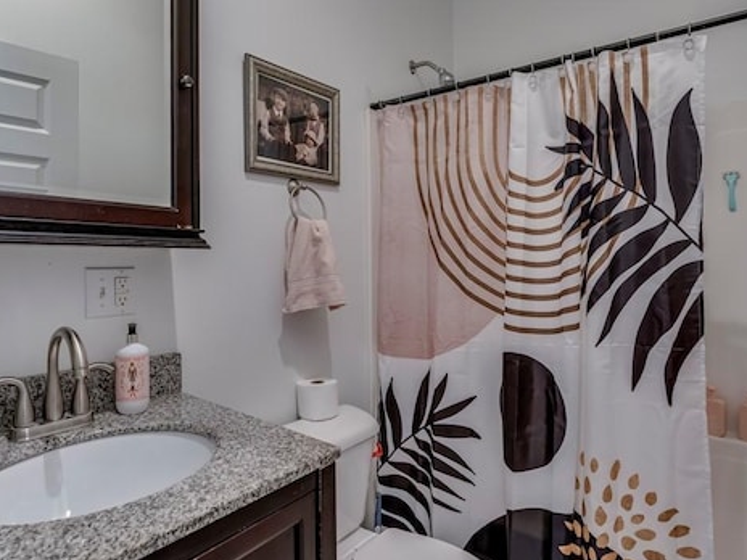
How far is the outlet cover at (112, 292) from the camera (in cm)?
108.0
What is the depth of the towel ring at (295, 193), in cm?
150.9
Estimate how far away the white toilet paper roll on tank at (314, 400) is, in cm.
146.3
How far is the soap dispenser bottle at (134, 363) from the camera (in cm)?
102.8
